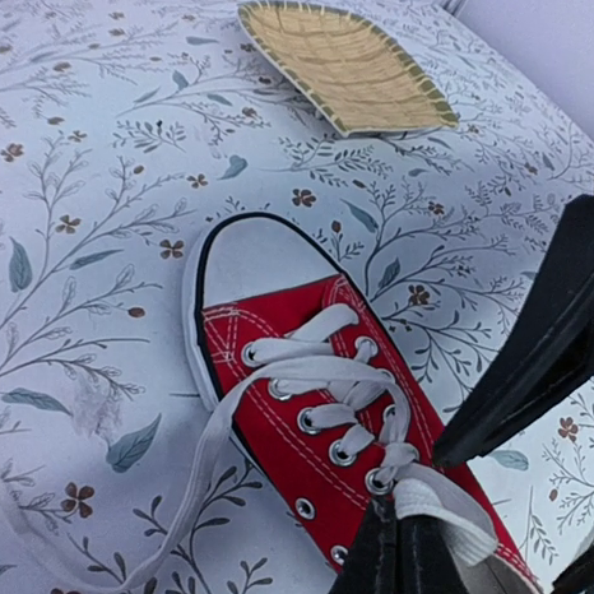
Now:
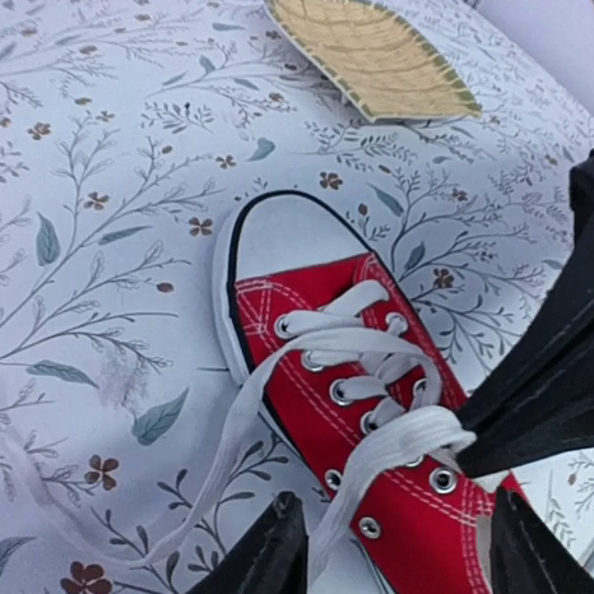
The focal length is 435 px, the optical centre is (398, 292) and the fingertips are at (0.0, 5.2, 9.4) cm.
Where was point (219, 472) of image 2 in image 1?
[192, 498]
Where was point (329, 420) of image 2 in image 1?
[297, 449]
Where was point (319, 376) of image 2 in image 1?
[286, 405]
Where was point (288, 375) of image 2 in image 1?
[256, 404]
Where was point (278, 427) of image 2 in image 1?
[249, 455]
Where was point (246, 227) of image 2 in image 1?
[213, 252]
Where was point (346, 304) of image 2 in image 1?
[314, 329]
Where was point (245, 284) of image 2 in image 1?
[212, 312]
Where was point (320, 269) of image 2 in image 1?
[288, 294]
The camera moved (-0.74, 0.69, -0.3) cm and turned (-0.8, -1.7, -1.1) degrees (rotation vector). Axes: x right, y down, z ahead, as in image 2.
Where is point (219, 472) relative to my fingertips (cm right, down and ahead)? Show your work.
Match in image 1: (192, 498)
Lens distortion: too large to triangulate
Estimated depth: about 15.6 cm
Right of the camera: about -7.2 cm
Down from the camera: about 7.3 cm
From the fingertips = (right, down, depth) - fingertips = (-7.2, 7.3, 15.6) - (0.0, 5.2, 9.4) = (-7.2, 2.1, 6.2) cm
If I closed now, would that point be between the fingertips? no
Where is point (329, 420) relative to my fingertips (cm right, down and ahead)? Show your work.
Match in image 1: (297, 449)
Lens distortion: too large to triangulate
Estimated depth: about 14.2 cm
Right of the camera = (x - centre x) * depth / focal length = (329 - 398) * 14.2 / 435 = -2.3 cm
Down from the camera = (y - centre y) * depth / focal length = (420 - 292) * 14.2 / 435 = 4.2 cm
From the fingertips = (right, down, depth) - fingertips = (-2.3, 4.2, 14.2) - (0.0, 5.2, 9.4) = (-2.3, -1.0, 4.8) cm
If I closed now, would that point be between the fingertips? no
